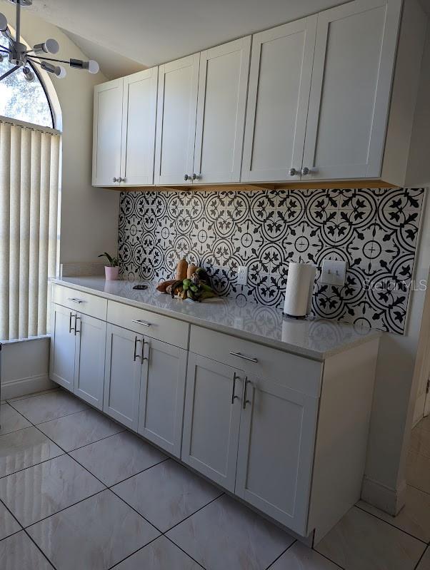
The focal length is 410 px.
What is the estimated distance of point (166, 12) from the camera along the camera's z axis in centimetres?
203

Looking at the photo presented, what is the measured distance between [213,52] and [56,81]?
131 cm

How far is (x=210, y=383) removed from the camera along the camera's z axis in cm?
200

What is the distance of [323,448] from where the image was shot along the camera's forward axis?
171cm

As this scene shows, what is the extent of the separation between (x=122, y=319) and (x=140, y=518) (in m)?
1.08

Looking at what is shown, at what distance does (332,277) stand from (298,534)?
4.01ft

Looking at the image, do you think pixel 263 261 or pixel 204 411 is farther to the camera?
pixel 263 261

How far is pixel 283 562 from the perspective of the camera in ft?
5.44

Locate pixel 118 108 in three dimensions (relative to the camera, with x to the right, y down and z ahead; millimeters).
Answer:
(-690, -1272, 2916)

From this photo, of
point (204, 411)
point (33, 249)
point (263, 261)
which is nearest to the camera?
point (204, 411)

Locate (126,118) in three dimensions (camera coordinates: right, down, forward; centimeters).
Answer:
(-62, -117, 286)

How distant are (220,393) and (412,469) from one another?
1.38 m

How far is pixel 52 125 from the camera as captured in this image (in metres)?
3.04

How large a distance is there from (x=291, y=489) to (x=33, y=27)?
3.21 metres

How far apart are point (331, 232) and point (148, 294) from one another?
1177 mm

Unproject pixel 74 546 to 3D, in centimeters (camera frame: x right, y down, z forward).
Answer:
(-57, 107, 166)

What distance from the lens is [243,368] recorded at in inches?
73.1

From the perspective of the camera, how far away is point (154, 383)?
2.28 metres

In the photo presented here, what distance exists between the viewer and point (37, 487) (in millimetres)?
1997

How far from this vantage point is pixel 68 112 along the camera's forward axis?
302 centimetres

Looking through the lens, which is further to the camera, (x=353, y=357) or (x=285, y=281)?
(x=285, y=281)

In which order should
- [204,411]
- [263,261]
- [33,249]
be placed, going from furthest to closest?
1. [33,249]
2. [263,261]
3. [204,411]
